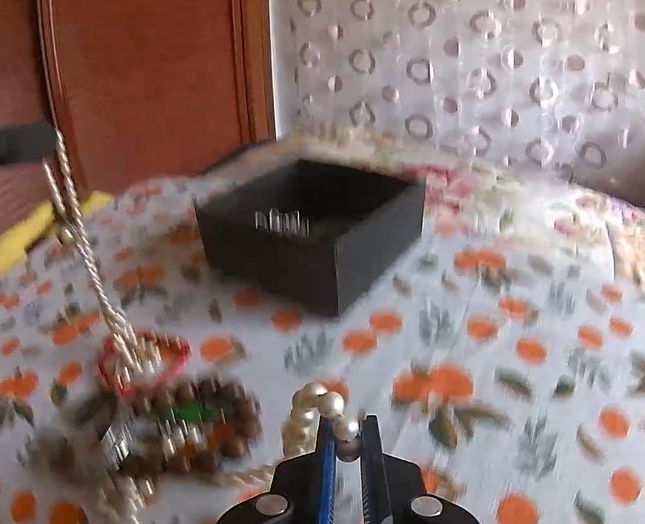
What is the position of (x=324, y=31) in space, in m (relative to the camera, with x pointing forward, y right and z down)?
(1.991, -0.011, -1.342)

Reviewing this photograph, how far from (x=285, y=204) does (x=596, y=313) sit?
0.912ft

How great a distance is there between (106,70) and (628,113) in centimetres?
211.5

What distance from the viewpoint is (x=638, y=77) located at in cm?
129.0

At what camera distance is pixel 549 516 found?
0.423ft

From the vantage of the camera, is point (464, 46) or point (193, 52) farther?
point (464, 46)

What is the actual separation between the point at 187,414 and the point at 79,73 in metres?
0.965

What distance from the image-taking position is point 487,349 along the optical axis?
0.726 ft

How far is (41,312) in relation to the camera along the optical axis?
28.2 centimetres

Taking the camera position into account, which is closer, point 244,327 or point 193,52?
point 244,327

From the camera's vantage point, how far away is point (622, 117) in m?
1.434

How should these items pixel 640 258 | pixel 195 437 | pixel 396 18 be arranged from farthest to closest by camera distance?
pixel 396 18, pixel 640 258, pixel 195 437

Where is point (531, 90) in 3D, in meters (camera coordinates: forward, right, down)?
(1.646, 1.009, -0.910)

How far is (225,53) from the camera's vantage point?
1207 millimetres

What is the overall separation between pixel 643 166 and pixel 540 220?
3.992 feet

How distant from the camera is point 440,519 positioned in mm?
64

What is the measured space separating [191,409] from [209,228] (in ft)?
0.448

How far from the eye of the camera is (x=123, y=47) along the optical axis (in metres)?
0.850

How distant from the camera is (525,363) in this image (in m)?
0.210

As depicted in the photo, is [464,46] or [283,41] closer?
[464,46]

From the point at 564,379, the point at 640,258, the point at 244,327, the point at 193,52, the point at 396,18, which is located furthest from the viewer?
the point at 396,18

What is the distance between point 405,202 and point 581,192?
1165 mm

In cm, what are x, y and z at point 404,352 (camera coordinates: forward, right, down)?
(22.3, 4.8, 5.3)
